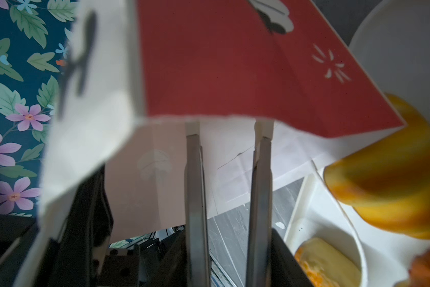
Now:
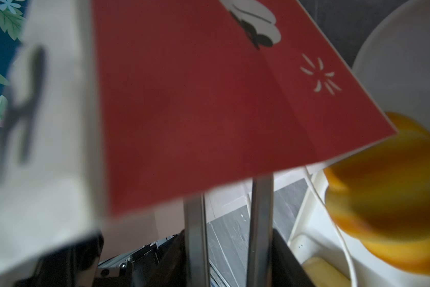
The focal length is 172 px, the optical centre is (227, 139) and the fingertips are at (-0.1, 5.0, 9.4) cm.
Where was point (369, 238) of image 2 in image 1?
[361, 201]
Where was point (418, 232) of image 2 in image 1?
[405, 189]
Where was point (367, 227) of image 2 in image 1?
[359, 190]
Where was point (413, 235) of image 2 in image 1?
[400, 192]
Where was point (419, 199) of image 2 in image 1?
[405, 160]
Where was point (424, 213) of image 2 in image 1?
[409, 170]
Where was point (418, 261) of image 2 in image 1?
[405, 218]
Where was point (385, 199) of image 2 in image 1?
[375, 163]
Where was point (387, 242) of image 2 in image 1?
[377, 203]
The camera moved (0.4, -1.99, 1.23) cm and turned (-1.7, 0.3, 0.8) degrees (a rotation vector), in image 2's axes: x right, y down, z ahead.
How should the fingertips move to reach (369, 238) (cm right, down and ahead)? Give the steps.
In image 1: (361, 201)
Lens distortion: small
With the camera's turn undone = (361, 201) rotated by (1.7, -0.3, -0.8) degrees = (359, 193)
Disparity in y = 193 - 238 = -45 px
Pixels from centre = 193 - 139 = 54 px
Depth = (focal length · move down - pixels from centre · move ahead) / disparity = (172 · (-1.99) - 54 · 1.23) / (-45) = (-342.28 - 66.42) / (-45) = -408.7 / (-45) = 9.1 cm
Right of the camera ≈ 7.5 cm
Down from the camera ≈ 4.9 cm
From the fingertips = (right, down, depth) - fingertips = (7.5, 4.9, 9.1) - (-0.1, 5.0, 9.4) = (7.6, -0.1, -0.3) cm
Is that point where the fingertips would close? no
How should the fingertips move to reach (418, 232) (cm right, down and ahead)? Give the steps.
In image 1: (405, 189)
Lens distortion: small
With the camera's turn undone = (405, 189) rotated by (1.7, -0.3, -0.8) degrees = (402, 181)
Disparity in y = 181 - 232 = -51 px
Pixels from centre = 181 - 139 = 42 px
Depth = (focal length · move down - pixels from centre · move ahead) / disparity = (172 · (-1.99) - 42 · 1.23) / (-51) = (-342.28 - 51.66) / (-51) = -393.94 / (-51) = 7.7 cm
Right of the camera ≈ 8.6 cm
Down from the camera ≈ 4.0 cm
From the fingertips = (right, down, depth) - fingertips = (8.6, 4.0, 7.7) - (-0.1, 5.0, 9.4) = (8.7, -1.0, -1.7) cm
Is that point where the fingertips would close? no
